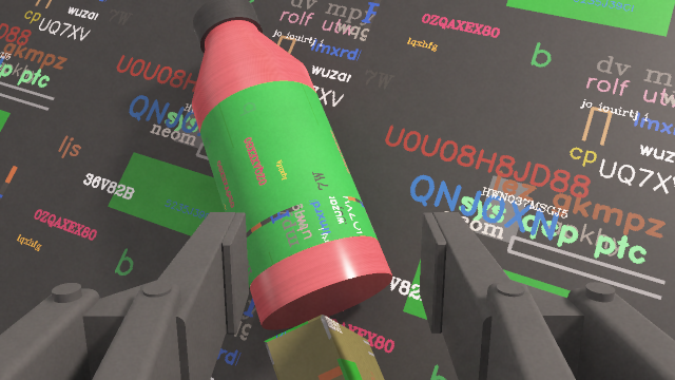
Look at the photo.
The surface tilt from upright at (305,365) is 90°.
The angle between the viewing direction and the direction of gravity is 22°.
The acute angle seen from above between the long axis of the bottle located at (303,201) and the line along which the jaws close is 69°.
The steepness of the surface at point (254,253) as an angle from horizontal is 38°.
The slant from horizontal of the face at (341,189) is 55°.
